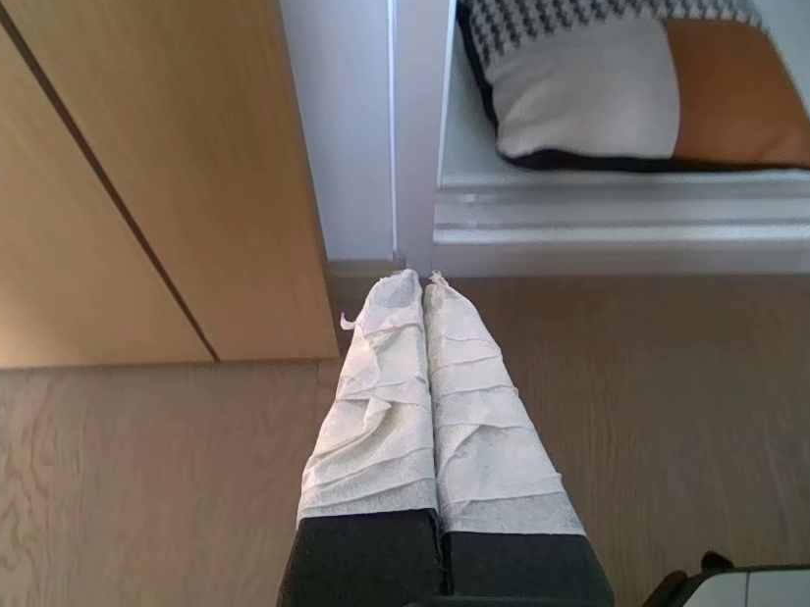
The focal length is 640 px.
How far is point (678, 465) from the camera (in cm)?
74.4
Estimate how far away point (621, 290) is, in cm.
85.0
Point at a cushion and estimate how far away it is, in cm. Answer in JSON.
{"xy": [634, 82], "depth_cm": 74.3}
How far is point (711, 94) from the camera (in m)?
0.747
